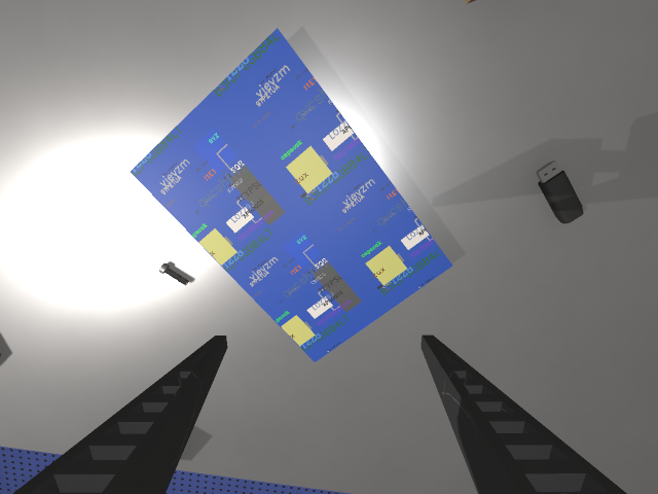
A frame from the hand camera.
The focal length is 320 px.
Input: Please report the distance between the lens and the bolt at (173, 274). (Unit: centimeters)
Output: 24.3 cm
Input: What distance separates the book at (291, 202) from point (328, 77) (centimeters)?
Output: 8.6 cm
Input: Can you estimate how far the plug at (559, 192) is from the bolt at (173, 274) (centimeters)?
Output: 28.9 cm
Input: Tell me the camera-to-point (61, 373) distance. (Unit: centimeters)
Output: 27.5 cm
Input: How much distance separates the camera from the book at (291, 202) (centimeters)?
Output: 21.5 cm
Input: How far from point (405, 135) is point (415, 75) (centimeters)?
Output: 3.8 cm
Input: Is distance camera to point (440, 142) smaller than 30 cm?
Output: Yes
